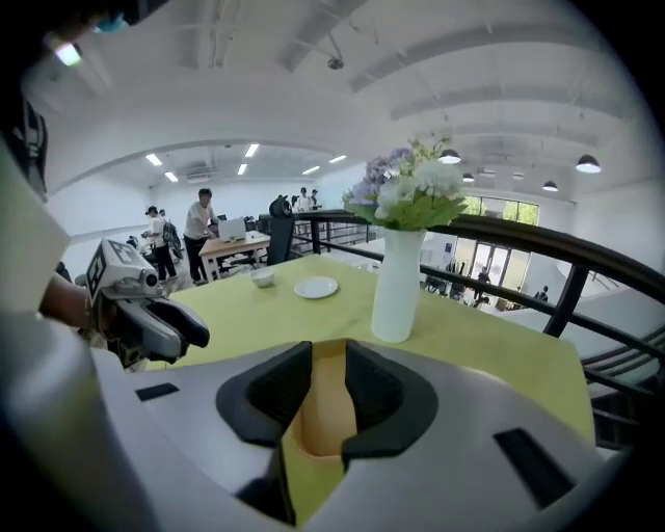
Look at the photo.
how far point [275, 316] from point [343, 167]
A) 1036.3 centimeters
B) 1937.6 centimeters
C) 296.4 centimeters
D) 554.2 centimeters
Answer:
D) 554.2 centimeters
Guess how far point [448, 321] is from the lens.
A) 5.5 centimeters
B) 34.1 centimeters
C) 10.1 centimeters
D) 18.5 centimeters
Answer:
B) 34.1 centimeters
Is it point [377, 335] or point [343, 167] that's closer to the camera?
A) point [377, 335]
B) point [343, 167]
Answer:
A) point [377, 335]
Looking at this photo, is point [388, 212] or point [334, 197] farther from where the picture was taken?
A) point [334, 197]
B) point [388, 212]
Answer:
A) point [334, 197]
